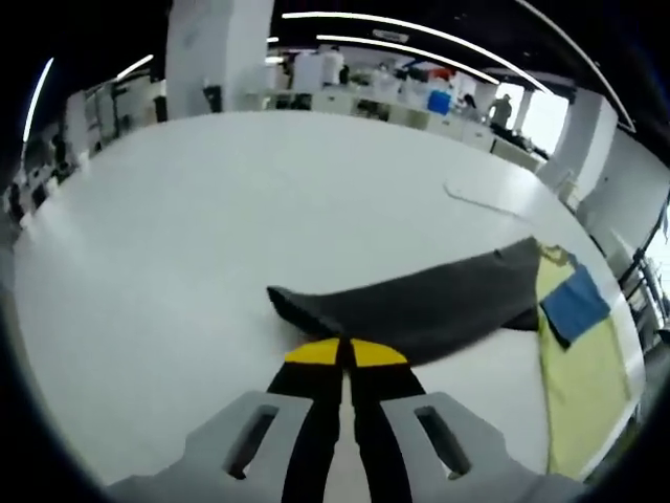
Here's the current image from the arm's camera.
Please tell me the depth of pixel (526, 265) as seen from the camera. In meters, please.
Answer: About 0.276 m.
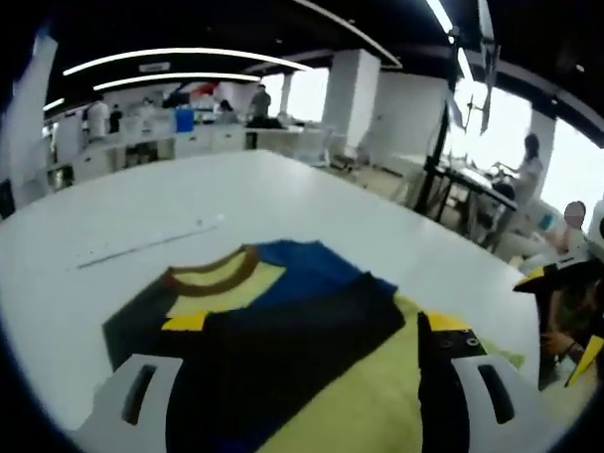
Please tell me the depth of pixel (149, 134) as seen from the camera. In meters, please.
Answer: About 1.583 m.
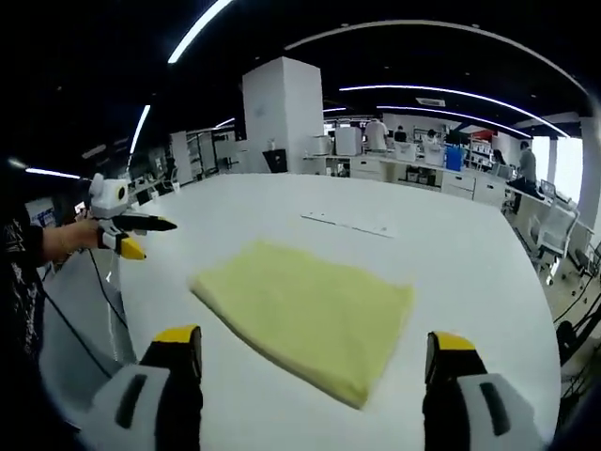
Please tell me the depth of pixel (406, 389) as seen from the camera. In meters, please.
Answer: About 0.157 m.
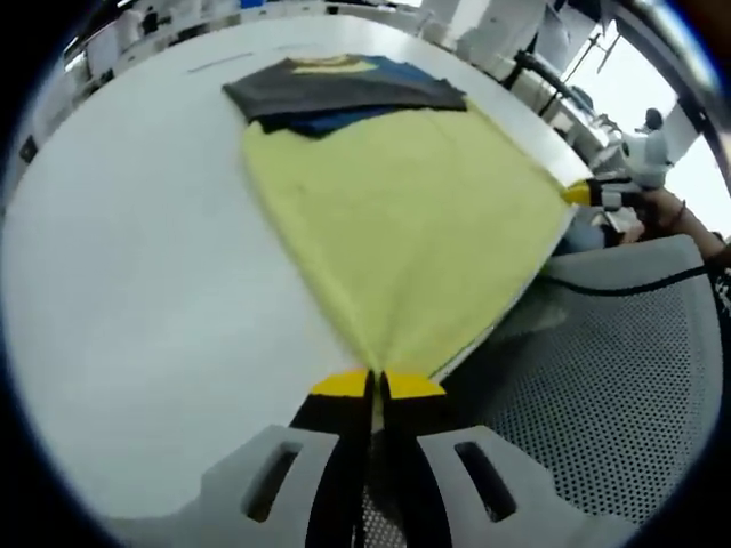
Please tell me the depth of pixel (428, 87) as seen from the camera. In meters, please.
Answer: About 0.287 m.
